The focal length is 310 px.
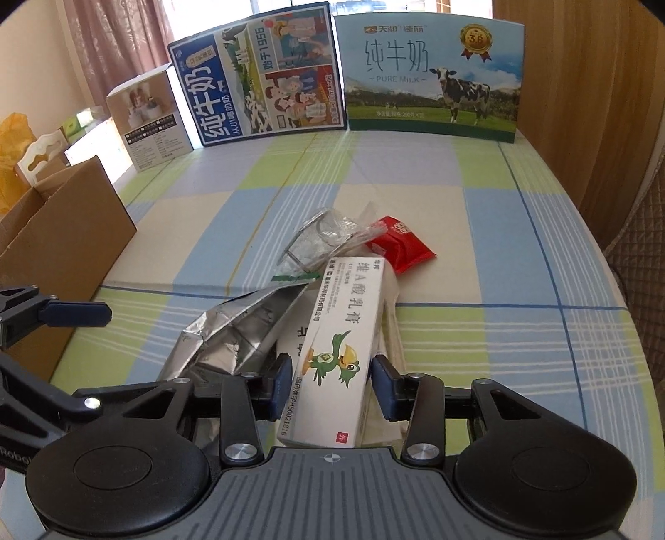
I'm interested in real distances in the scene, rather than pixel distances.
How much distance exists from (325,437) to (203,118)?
557 millimetres

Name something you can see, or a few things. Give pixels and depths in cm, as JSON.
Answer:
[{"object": "ointment box", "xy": [332, 353], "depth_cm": 14.5}]

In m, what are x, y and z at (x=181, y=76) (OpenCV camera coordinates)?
(-0.259, -0.363, 0.397)

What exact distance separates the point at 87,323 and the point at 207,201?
25.7cm

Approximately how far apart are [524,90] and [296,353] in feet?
2.037

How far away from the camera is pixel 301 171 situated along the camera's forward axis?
0.393 meters

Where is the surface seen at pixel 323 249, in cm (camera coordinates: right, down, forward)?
(-0.6, -2.6, 21.0)

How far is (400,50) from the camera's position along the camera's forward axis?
0.337 m

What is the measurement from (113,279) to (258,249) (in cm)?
19.6

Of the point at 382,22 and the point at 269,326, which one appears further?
the point at 382,22

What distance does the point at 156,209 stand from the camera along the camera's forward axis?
15.75 inches

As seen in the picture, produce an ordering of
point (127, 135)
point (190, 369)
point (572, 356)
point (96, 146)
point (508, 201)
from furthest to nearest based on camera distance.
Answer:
point (96, 146) > point (127, 135) > point (508, 201) > point (572, 356) > point (190, 369)

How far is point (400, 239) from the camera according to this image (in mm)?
255

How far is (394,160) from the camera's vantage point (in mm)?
385

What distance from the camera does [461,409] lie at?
8.1 centimetres

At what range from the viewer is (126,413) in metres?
0.062

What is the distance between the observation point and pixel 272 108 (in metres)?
0.449

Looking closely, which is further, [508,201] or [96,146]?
[96,146]
